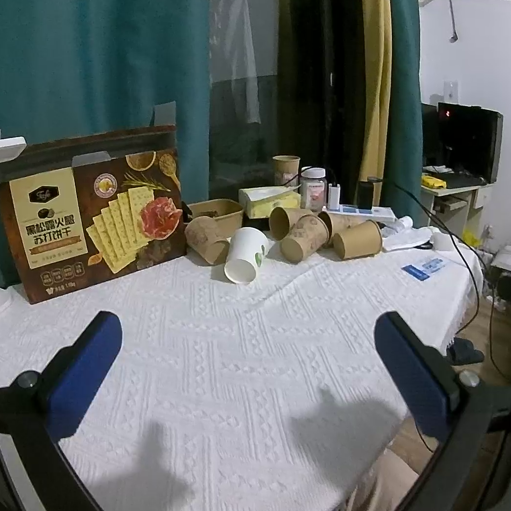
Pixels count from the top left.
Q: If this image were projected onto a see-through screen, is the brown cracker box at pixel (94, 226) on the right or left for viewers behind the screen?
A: right
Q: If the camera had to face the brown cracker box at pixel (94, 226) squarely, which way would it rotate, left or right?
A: left
